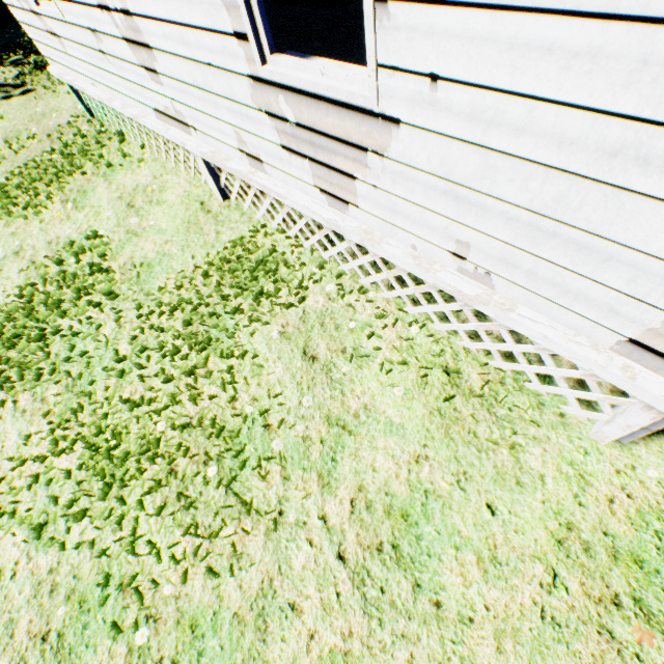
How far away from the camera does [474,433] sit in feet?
8.52

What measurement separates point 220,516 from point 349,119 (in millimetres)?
2935

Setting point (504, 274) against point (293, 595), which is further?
point (293, 595)

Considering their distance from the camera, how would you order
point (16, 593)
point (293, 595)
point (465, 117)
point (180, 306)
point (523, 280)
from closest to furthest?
1. point (465, 117)
2. point (523, 280)
3. point (293, 595)
4. point (16, 593)
5. point (180, 306)

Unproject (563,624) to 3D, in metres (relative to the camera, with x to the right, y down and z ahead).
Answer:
(1.38, 1.73, 1.97)

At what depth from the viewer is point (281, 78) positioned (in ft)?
6.97

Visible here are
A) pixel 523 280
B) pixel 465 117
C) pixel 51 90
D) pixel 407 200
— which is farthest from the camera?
pixel 51 90

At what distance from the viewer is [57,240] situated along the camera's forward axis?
4.84 m

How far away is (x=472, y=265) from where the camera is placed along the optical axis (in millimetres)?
2084

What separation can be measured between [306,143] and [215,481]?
2.73 meters

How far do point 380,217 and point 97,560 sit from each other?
11.0 feet

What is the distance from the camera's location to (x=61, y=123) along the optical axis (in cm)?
719

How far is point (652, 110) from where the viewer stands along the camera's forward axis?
106cm

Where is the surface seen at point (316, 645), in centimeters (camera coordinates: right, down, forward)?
(-10, 202, 214)

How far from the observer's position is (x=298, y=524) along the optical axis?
2.51 meters

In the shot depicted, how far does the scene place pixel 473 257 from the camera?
2035 millimetres

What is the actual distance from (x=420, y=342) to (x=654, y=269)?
1.80 m

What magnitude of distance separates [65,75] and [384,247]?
284 inches

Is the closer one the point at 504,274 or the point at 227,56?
the point at 504,274

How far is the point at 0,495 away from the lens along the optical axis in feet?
9.65

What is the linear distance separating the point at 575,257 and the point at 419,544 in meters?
2.05

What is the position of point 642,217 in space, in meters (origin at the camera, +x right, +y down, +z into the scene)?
(1.19, -0.44, 1.27)

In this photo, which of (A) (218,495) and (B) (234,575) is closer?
(B) (234,575)
